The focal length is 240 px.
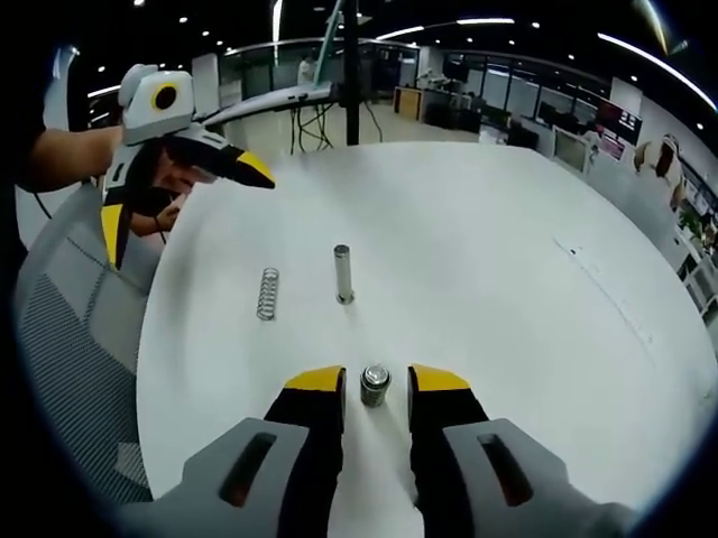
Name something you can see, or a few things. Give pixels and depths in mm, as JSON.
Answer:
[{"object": "sprung pin", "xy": [375, 383], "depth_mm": 105}]

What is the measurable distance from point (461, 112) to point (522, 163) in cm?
438.7

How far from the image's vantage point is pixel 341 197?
0.341 metres

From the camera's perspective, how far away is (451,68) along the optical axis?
321.8cm

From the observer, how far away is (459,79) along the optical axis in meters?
3.337

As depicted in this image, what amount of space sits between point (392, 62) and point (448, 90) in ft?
5.012

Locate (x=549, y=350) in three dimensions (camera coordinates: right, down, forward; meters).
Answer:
(0.170, 0.081, 0.165)

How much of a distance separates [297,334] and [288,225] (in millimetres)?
157

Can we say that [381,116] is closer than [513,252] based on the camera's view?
No

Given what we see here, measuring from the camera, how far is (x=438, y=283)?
0.739ft

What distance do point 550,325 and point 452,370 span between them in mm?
124

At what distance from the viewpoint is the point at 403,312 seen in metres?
0.201

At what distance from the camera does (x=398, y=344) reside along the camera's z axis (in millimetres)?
178

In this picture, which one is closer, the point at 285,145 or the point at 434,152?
the point at 434,152

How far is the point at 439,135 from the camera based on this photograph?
3.461 meters

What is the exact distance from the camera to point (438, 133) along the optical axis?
3.499 meters

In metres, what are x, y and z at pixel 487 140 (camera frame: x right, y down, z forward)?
(2.249, -2.342, 3.649)

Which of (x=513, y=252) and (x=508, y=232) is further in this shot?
(x=508, y=232)
